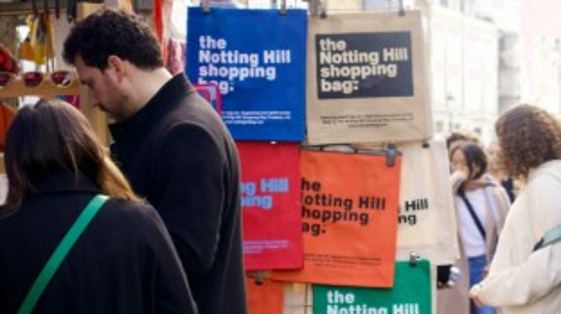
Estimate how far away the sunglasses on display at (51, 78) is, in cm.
652.7
